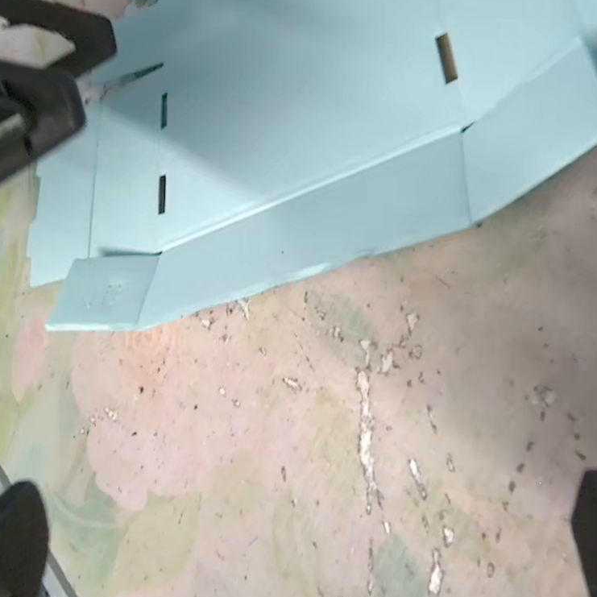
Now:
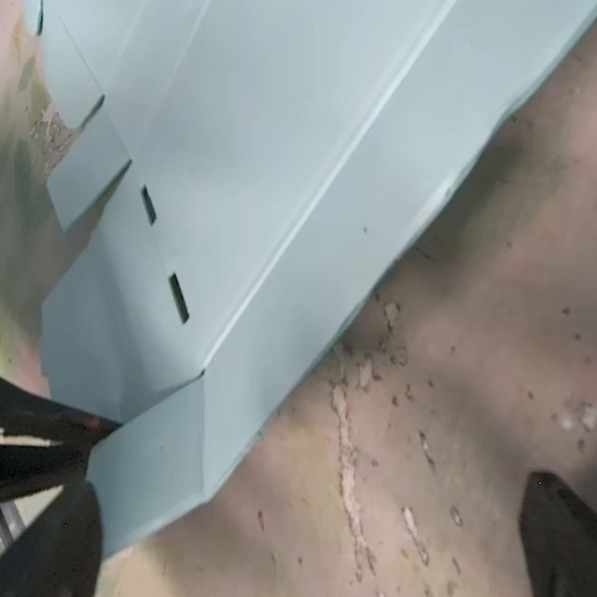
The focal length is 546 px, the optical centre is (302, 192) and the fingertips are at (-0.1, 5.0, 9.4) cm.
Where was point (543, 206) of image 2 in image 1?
[530, 258]
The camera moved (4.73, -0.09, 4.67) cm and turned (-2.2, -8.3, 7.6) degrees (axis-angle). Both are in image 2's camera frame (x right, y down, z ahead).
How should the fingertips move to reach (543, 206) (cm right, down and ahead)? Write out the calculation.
In image 1: (530, 258)
Lens distortion: small
Without the rotation = (530, 258) rotated by (2.2, 8.3, -7.6) degrees = (635, 203)
Shift in x = 635 - 543 = 92 px
Pixels from centre = 635 - 302 = 333 px
Depth = (focal length * move right - pixels from centre * move ahead) / shift = (546 * 4.73 - 333 * 4.67) / 92 = (2582.58 - 1555.11) / 92 = 1027.47 / 92 = 11.2 cm
Right of the camera = (x - centre x) * depth / focal length = (543 - 302) * 11.2 / 546 = 4.9 cm
Down from the camera = (y - centre y) * depth / focal length = (206 - 192) * 11.2 / 546 = 0.3 cm
From the fingertips = (right, down, depth) - fingertips = (4.9, 0.3, 11.2) - (-0.1, 5.0, 9.4) = (5.0, -4.7, 1.8) cm
Between the fingers? no
